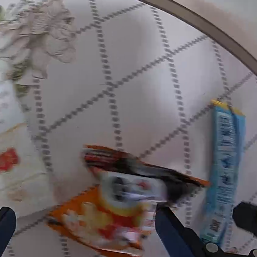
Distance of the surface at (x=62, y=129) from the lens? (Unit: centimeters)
~12.5 centimeters
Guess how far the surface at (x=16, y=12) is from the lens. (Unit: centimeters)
~12.1 centimeters
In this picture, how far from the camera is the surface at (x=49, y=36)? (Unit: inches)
~5.0 inches
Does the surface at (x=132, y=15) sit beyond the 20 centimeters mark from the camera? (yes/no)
no
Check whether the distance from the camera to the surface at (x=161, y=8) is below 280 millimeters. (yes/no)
yes
